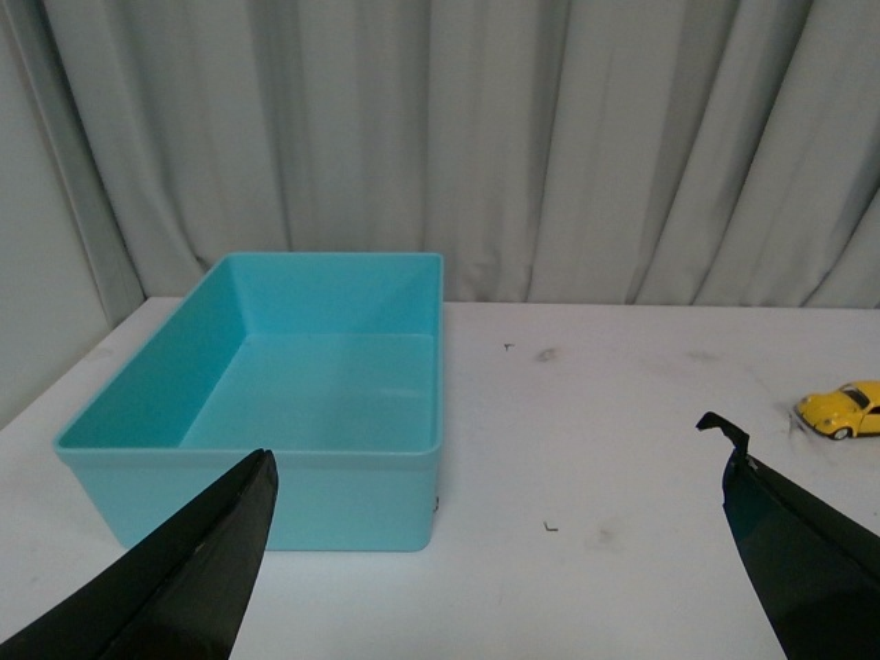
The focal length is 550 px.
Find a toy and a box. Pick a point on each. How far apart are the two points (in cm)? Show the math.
Toy: pixel (842, 407), depth ≈ 47.8 cm
Box: pixel (296, 399), depth ≈ 52.7 cm
Difference across the image ≈ 49.2 cm
Depth difference = 52.7 − 47.8 = 4.9 cm
Total distance = √(difference across the image² + depth difference²) = √(49.2² + 4.9²) = 49.4 cm
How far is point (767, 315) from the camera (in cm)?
70.9
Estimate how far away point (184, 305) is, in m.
0.494
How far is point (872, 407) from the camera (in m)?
0.470
